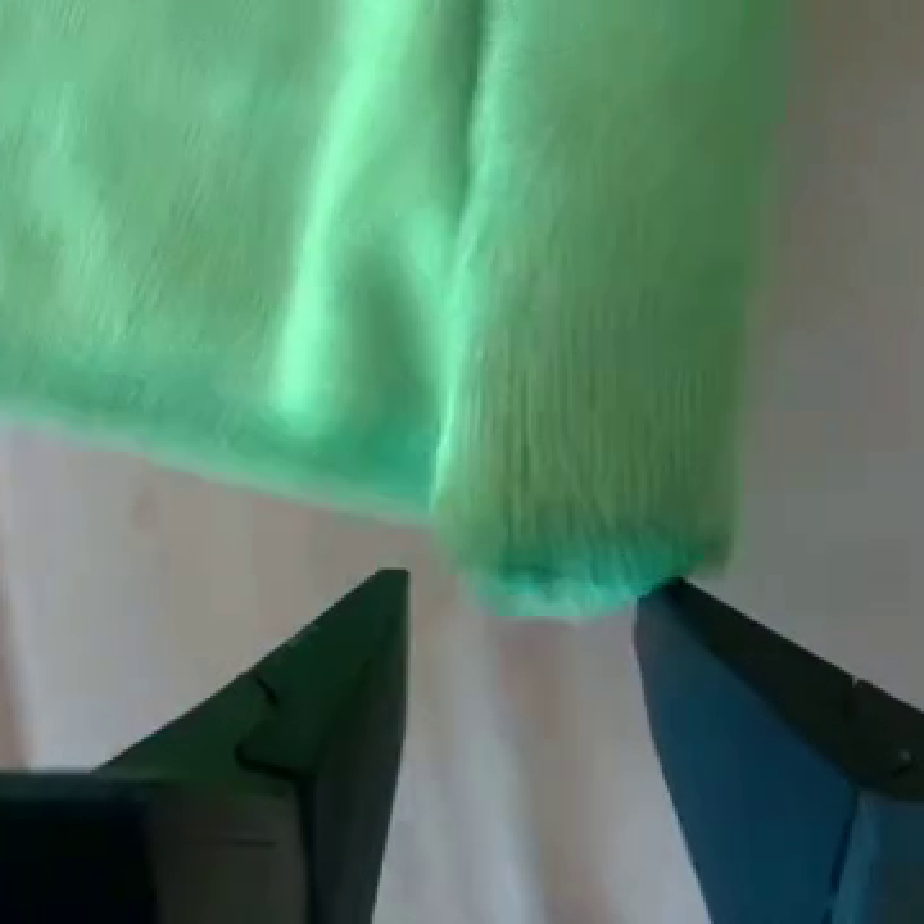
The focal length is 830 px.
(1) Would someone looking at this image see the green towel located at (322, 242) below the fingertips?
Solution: No.
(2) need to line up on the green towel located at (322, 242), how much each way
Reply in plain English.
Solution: Move the gripper 3.4 cm to the left and 4.4 cm up.
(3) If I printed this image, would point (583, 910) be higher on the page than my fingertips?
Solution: No.
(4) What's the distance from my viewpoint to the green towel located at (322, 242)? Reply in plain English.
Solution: Approximately 13.8 cm.
